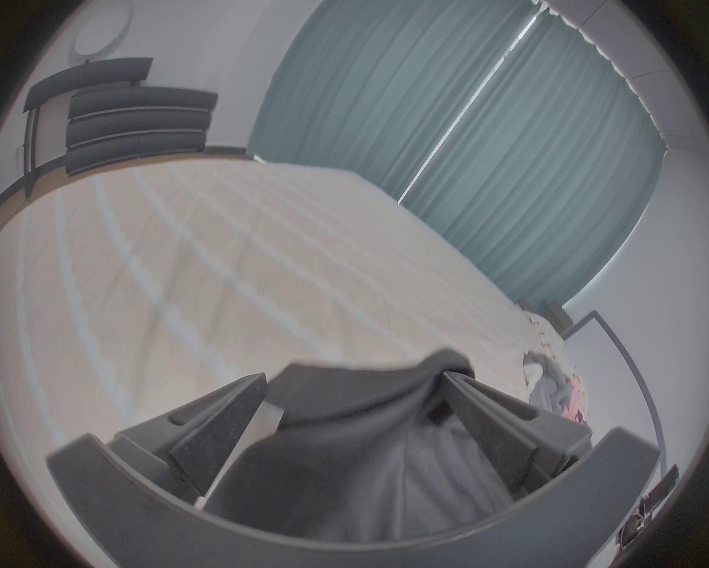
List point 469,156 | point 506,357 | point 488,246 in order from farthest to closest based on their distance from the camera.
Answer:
point 488,246 > point 469,156 > point 506,357

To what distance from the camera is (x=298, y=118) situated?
1.28 meters

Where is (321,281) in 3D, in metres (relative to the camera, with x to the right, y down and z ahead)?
(-0.045, -0.002, 0.260)

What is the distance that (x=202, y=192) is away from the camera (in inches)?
10.06

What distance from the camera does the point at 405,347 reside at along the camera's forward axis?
25.3cm

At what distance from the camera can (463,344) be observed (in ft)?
1.11

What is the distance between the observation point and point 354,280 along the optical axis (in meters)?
0.30

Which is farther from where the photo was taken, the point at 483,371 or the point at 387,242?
the point at 387,242

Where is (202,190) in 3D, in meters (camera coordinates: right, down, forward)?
(-0.266, -0.164, 0.261)

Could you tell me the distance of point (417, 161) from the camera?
115.3 centimetres

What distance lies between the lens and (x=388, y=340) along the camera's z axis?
9.72 inches

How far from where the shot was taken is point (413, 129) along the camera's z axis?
1.06 metres

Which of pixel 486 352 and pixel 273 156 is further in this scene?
pixel 273 156

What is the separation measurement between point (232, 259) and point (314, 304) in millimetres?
115

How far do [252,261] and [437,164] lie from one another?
138.0 centimetres

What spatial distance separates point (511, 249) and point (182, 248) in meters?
1.71

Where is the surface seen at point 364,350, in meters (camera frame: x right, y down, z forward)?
(0.013, 0.078, 0.216)

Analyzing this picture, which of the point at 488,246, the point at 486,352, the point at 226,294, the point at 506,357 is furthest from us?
the point at 488,246

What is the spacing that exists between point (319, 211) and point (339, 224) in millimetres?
57

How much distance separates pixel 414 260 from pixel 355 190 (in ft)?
1.41

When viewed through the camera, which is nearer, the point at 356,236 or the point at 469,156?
the point at 356,236

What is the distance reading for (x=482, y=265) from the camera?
1301 millimetres

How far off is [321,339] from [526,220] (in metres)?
1.59
